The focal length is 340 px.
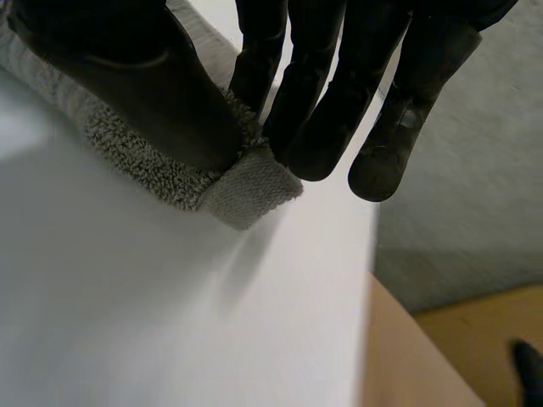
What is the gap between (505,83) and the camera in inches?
21.97

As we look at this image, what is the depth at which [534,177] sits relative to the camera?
62.0cm

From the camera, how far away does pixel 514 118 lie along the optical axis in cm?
58.0

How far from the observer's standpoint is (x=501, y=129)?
597 mm

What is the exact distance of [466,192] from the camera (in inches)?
27.01

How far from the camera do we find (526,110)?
1.860 feet

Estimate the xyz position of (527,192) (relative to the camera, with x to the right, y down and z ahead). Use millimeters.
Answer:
(499, -17, 638)

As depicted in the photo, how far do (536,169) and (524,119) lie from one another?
0.103 meters

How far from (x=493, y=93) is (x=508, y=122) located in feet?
0.200

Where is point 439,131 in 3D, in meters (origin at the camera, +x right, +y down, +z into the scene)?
(0.328, -0.134, 0.639)

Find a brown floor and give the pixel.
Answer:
(479, 341)

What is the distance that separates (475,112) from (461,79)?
0.067 m

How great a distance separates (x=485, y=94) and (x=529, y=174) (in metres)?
0.180

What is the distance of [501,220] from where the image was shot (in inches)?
27.10

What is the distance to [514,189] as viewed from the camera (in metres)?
0.645
